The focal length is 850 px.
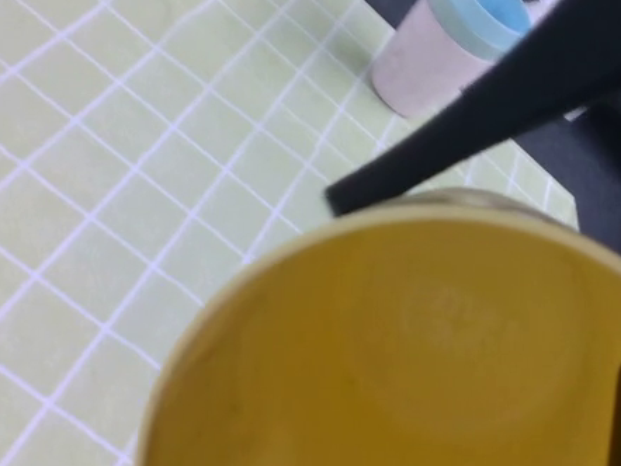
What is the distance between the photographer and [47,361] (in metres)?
0.39

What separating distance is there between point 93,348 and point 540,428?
280 mm

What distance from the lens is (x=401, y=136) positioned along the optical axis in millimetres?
664

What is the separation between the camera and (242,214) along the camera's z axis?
0.51 m

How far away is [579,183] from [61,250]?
7.197ft

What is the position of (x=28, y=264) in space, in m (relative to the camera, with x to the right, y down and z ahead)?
(-0.130, 0.014, 0.408)

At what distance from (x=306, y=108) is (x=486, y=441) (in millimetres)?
459

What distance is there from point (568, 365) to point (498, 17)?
504 mm

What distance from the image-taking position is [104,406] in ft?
1.28

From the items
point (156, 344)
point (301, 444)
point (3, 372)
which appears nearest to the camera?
point (301, 444)

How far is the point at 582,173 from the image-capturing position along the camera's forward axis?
245.9 cm

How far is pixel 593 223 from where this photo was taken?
7.639 feet

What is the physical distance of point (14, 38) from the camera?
47.8 centimetres

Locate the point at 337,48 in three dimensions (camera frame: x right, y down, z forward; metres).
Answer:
(0.022, -0.148, 0.678)

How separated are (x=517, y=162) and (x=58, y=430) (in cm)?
50.9

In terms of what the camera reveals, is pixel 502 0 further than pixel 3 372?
Yes

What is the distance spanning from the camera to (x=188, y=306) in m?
0.45

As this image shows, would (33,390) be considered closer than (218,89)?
Yes

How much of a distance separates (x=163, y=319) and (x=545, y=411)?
297mm

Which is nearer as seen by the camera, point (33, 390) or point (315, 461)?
point (315, 461)

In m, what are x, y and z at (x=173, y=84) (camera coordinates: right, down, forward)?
(-0.085, -0.092, 0.535)

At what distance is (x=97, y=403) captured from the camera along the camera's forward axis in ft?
1.28

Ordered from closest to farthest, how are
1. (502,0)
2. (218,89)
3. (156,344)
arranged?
1. (156,344)
2. (218,89)
3. (502,0)
